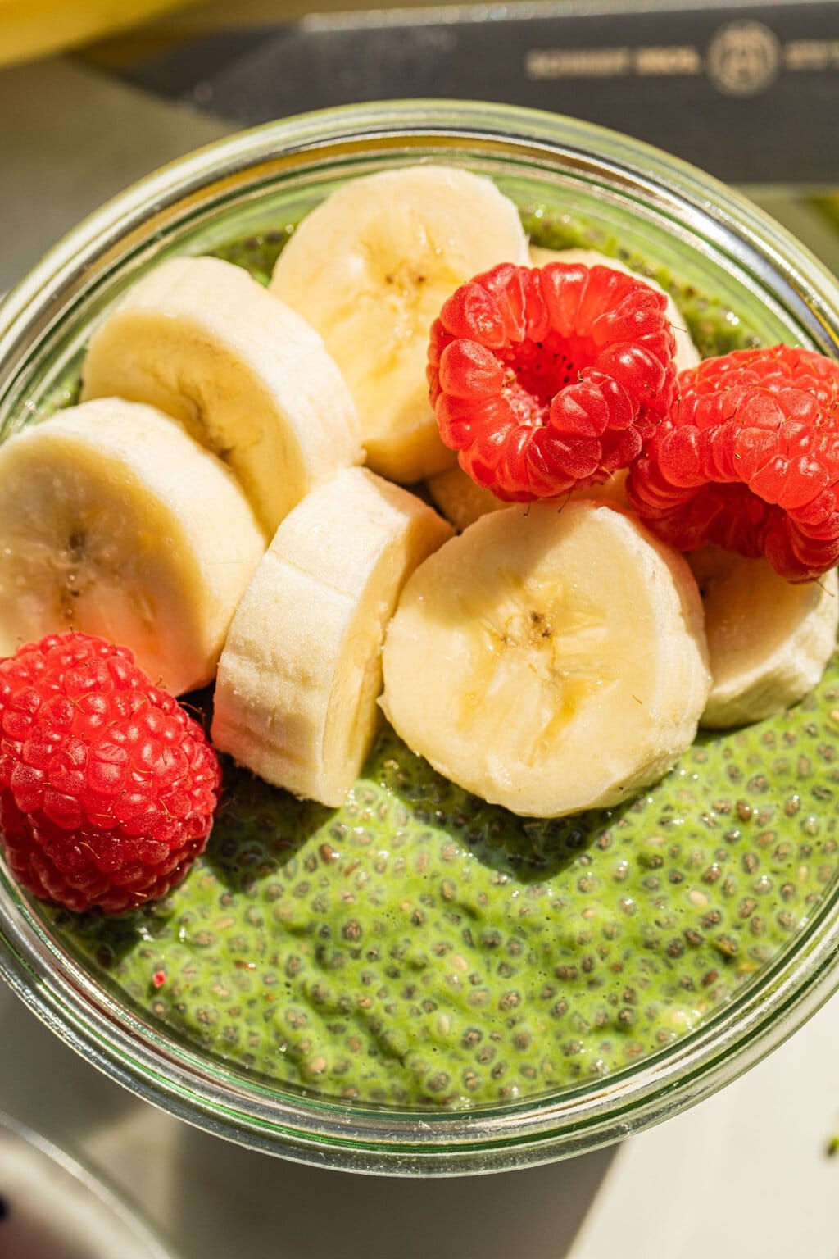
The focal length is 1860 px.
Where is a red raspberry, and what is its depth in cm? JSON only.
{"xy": [549, 375], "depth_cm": 16.9}
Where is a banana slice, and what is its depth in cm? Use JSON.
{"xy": [319, 634], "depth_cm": 16.4}
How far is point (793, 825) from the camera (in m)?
0.174
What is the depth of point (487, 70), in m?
0.219
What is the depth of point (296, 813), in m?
0.175
